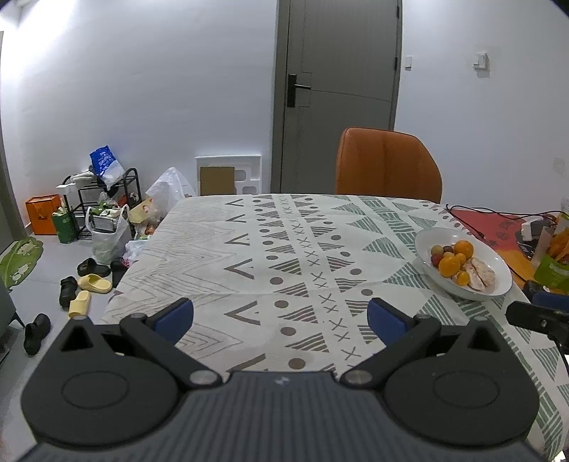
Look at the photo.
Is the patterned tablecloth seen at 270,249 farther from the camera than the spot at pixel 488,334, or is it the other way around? the patterned tablecloth seen at 270,249
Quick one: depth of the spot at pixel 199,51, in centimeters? 134.6 cm
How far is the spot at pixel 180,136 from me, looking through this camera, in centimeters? 162.6 cm
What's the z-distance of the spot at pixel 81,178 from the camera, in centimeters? 147.5 cm
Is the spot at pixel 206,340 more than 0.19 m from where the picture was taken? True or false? true
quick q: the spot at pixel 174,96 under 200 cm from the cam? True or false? true
